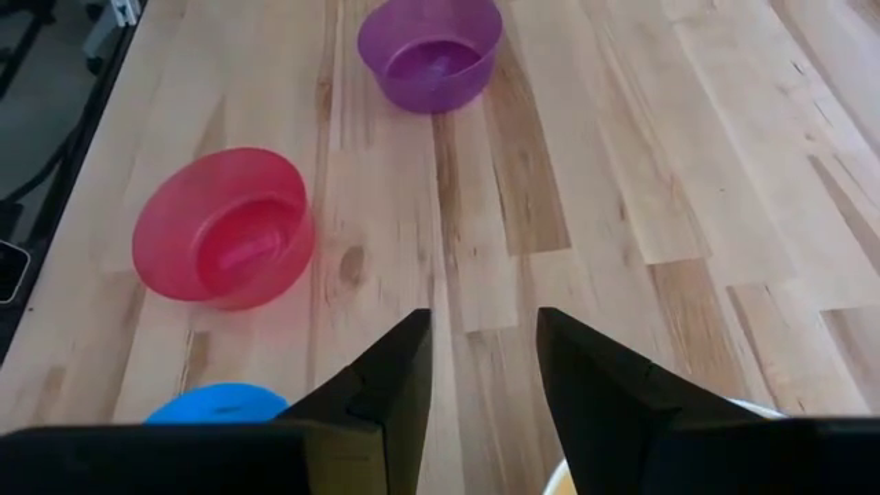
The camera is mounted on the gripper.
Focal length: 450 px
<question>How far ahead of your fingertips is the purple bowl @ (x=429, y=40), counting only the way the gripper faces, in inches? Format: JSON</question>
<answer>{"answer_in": 14.3}</answer>
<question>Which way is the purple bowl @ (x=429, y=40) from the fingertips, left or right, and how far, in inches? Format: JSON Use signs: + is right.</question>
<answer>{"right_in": -1.2}</answer>
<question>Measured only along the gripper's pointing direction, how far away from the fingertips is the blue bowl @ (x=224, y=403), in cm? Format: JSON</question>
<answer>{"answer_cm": 10.2}</answer>
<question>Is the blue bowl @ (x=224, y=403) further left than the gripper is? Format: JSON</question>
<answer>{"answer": true}</answer>
